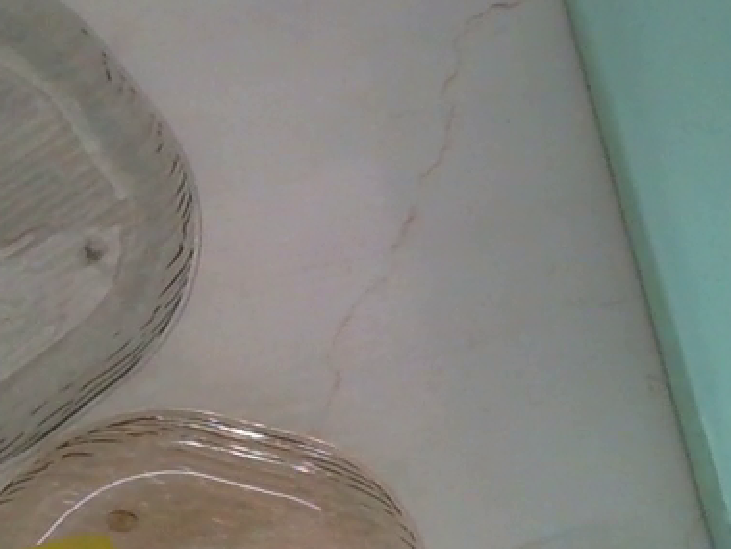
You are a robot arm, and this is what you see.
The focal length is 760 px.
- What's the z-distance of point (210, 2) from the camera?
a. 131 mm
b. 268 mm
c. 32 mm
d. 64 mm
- b.
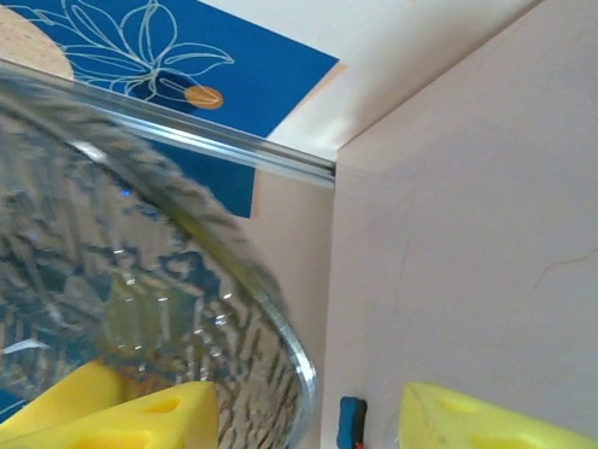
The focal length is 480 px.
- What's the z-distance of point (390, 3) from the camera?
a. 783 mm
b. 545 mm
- b.
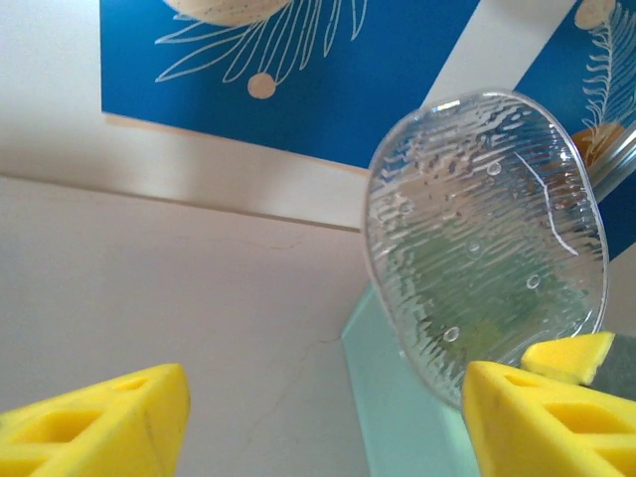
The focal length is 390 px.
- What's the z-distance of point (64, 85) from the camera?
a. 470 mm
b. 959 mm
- a.
